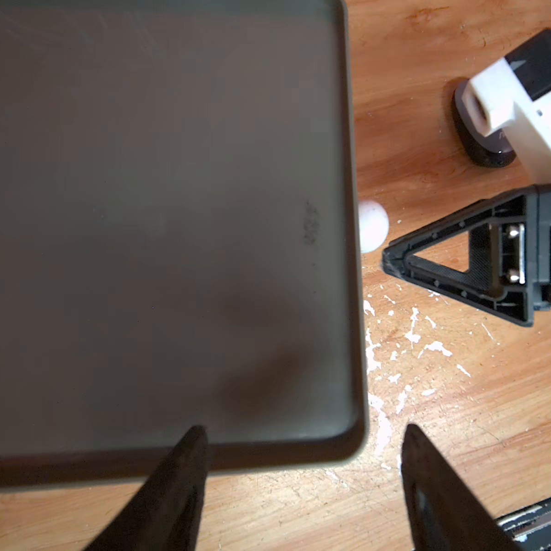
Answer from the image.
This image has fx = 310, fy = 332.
**Question:** By how much should the gripper move forward to bring its tips level with the drawers at <96, 215>? Report lengths in centimeters. No need to be exact.
**Answer:** 6

**Question:** In the picture from the camera on the wrist, what's the up/down difference between the drawers at <96, 215> and the gripper's direction line? Report lengths in centimeters. No need to be exact. Count down as positive.
**Answer:** -5

**Question:** Which way, and how far, should the hand shift sideways to be centered on the drawers at <96, 215>? Report lengths in centimeters. No need to be exact. Positive means right.
**Answer:** -8

